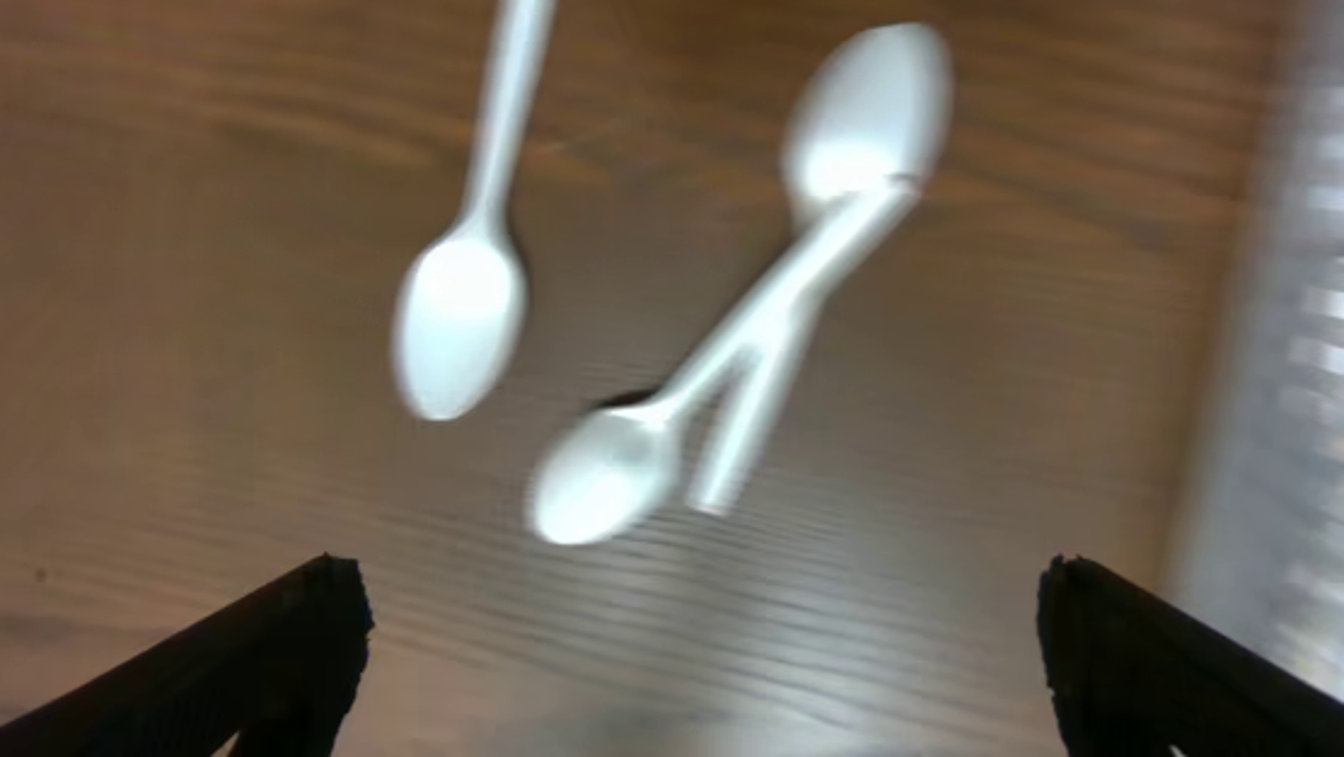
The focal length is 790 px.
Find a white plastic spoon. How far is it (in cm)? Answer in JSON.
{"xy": [605, 477], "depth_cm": 26.5}
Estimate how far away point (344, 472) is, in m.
0.282
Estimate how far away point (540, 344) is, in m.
0.268
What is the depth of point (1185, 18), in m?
0.234
